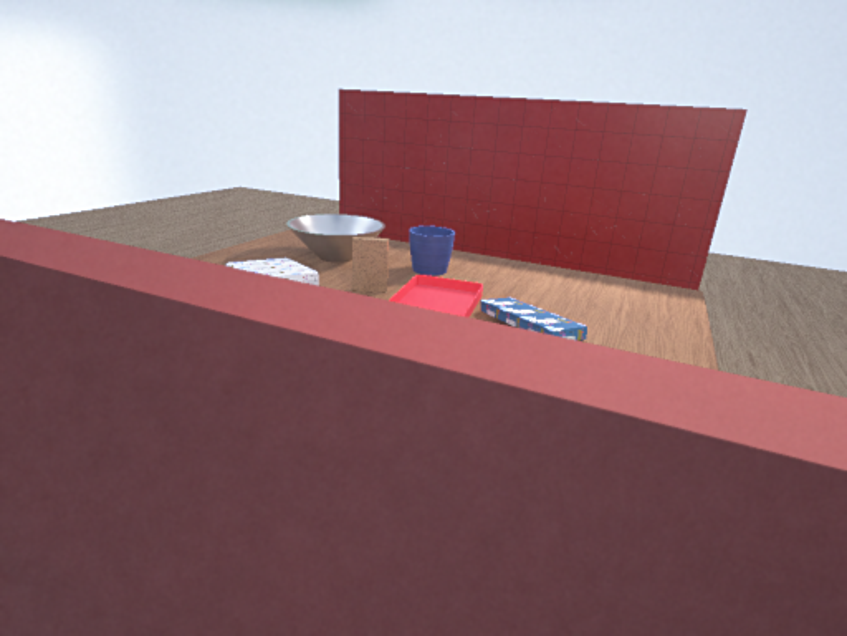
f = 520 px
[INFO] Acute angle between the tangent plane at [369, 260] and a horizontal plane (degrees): 90
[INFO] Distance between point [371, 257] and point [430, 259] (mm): 138
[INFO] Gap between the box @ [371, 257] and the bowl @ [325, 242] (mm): 93
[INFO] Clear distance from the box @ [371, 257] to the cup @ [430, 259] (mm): 101
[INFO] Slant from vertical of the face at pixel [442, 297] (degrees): 90
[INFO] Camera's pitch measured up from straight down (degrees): 68
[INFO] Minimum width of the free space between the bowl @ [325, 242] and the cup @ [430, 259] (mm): 56
